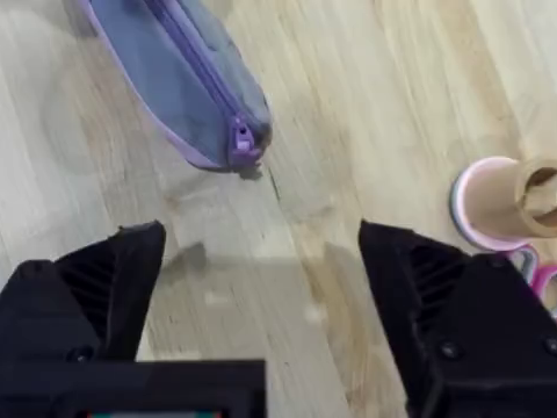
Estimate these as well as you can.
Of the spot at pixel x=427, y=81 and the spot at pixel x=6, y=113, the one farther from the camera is the spot at pixel x=427, y=81.
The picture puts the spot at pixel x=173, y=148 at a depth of 34.9 centimetres.
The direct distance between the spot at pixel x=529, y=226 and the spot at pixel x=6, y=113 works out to 41.0 centimetres.
